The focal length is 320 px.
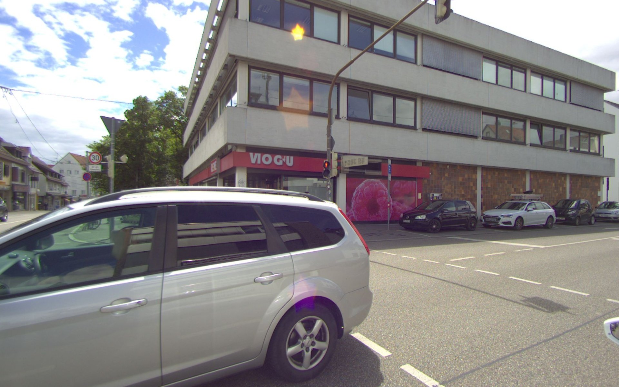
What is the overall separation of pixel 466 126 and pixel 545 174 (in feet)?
30.8

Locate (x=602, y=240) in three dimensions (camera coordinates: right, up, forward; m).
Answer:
(10.03, -1.48, 10.96)

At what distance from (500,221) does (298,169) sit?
1042 cm

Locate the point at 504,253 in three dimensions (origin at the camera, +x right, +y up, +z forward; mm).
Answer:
(5014, -1443, 8268)

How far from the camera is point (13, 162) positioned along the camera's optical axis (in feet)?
146

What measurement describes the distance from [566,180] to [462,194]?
1215 centimetres

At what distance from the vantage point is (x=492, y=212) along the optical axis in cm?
1626

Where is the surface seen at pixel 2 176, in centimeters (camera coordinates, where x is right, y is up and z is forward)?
(-3962, 237, 4062)

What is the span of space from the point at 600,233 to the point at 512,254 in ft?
28.7

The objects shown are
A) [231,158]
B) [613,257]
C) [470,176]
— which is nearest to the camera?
[613,257]

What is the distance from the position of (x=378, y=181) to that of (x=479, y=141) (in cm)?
793

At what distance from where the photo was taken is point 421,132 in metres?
18.2

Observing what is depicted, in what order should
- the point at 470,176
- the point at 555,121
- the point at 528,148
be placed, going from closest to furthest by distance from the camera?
the point at 470,176 < the point at 528,148 < the point at 555,121

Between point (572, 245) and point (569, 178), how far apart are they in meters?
21.0

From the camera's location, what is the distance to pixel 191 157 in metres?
27.0

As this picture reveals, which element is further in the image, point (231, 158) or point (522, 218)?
point (522, 218)

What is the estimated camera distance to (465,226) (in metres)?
15.3

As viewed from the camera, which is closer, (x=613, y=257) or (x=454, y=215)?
(x=613, y=257)

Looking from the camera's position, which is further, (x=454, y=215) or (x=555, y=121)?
(x=555, y=121)

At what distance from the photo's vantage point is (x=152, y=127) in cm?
4056

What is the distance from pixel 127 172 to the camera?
39875 millimetres

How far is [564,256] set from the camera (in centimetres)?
786

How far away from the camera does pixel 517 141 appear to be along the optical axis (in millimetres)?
22903
